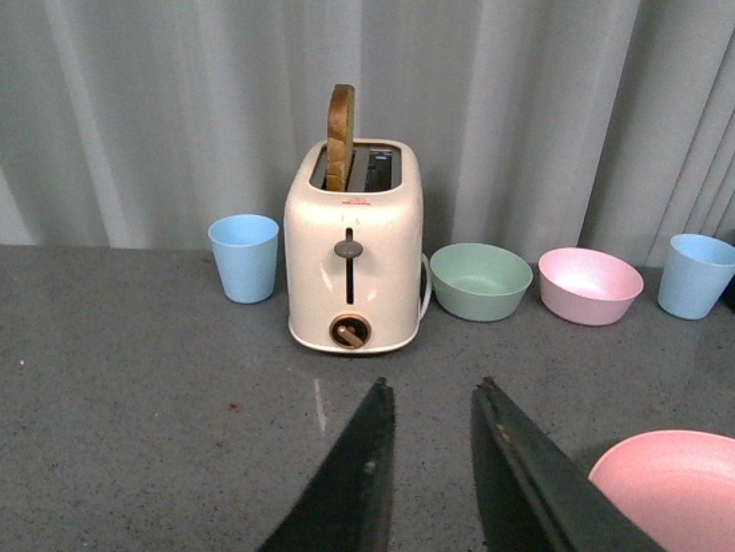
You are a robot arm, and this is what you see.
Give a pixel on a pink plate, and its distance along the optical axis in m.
(708, 504), 0.39 m

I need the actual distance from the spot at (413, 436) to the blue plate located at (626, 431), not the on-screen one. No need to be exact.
This photo doesn't show any blue plate.

